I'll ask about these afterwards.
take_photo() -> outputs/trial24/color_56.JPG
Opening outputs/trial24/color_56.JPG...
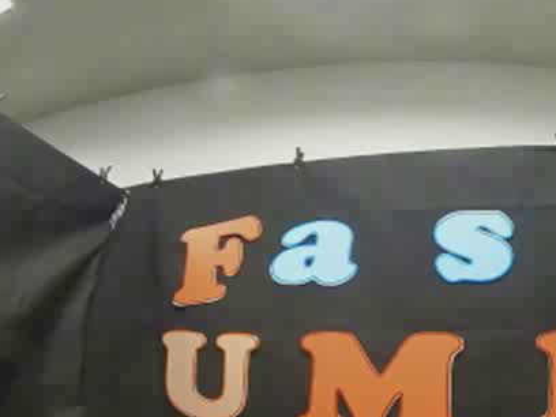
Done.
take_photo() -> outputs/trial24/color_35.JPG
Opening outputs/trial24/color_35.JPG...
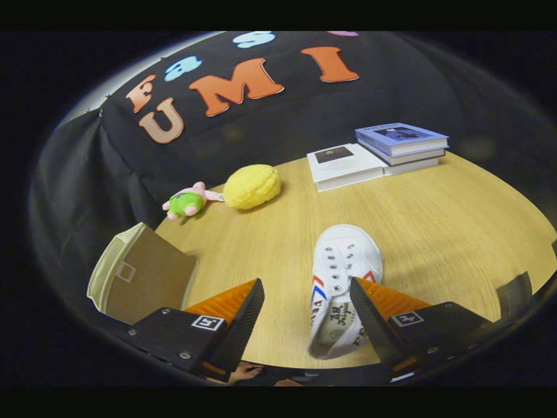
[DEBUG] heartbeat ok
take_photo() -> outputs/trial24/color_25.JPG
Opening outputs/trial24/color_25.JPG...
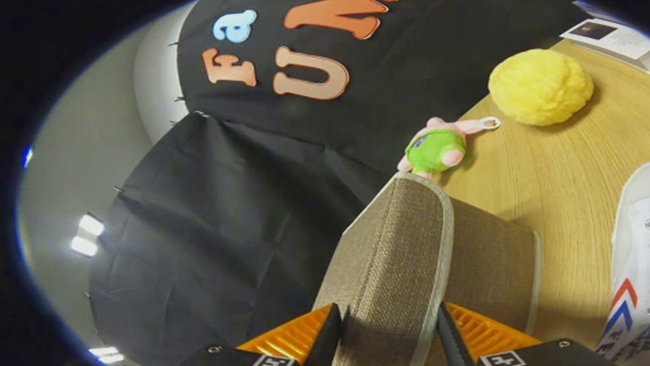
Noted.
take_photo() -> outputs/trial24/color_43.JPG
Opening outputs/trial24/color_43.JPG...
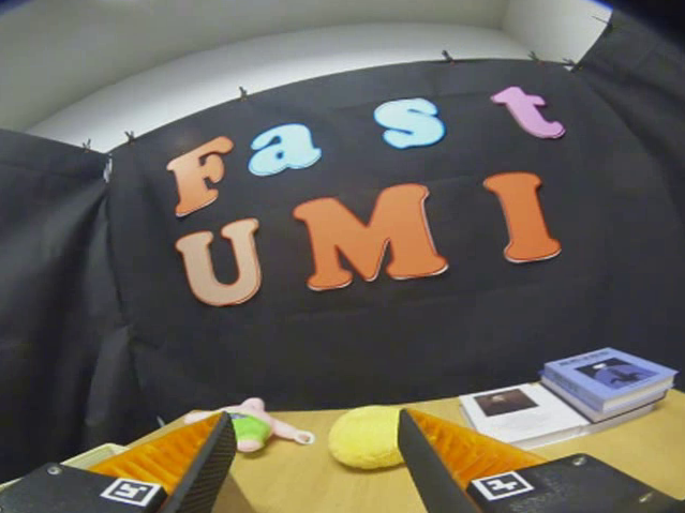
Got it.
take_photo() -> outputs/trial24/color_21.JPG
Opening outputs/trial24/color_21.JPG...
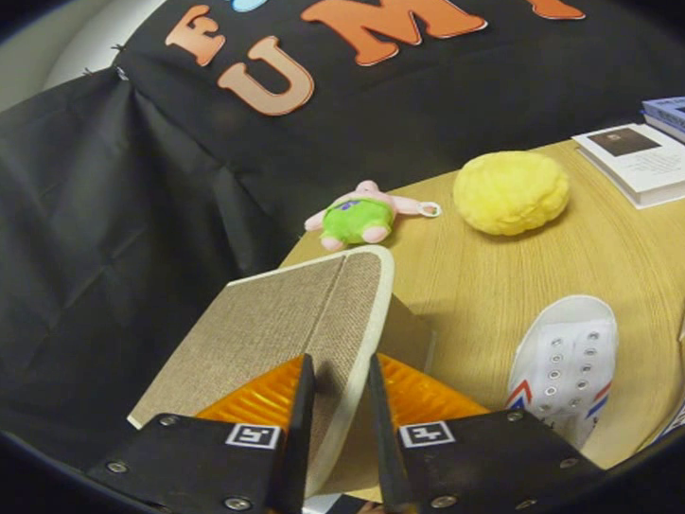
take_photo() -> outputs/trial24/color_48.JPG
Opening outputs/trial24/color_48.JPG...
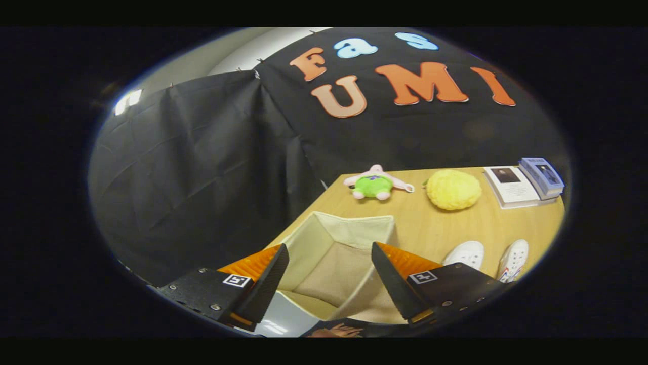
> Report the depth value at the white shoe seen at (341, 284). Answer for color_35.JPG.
0.16 m
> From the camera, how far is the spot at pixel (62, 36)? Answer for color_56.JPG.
2.14 m
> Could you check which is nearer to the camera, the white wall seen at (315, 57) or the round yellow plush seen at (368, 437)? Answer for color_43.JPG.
The round yellow plush
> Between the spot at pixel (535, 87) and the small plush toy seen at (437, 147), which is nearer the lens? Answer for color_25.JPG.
The spot at pixel (535, 87)
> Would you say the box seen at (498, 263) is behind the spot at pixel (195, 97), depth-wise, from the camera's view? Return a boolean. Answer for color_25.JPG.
False
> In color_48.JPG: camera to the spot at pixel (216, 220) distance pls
0.71 m
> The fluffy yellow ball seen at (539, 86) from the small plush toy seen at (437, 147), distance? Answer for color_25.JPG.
0.26 m
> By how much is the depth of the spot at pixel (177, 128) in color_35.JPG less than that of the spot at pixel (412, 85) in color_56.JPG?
1.51 m
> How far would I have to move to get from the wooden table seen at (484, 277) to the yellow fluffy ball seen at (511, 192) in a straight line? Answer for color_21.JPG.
0.12 m
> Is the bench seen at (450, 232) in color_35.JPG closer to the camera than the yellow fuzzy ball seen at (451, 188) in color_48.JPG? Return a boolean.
True
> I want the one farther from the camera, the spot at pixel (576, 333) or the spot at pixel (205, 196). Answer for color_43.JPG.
The spot at pixel (205, 196)
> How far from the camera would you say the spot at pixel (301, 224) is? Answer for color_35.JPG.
0.33 m
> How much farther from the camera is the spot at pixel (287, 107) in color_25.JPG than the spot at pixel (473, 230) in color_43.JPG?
0.17 m
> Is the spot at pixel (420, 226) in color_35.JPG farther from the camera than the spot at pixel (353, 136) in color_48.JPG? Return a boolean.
False
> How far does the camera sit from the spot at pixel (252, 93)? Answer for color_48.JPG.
0.76 m
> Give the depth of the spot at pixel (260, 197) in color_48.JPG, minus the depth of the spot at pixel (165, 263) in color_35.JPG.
0.62 m
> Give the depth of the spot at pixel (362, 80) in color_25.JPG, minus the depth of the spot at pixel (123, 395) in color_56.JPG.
-0.27 m
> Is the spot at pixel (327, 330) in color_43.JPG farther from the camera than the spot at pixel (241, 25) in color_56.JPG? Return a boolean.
False
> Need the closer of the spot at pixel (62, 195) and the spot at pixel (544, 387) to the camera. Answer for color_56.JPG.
The spot at pixel (544, 387)
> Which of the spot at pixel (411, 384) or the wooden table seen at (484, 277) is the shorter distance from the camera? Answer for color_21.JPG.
The spot at pixel (411, 384)
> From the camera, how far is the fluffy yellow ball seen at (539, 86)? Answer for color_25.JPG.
0.17 m
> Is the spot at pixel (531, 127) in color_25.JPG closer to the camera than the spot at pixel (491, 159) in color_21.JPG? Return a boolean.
True
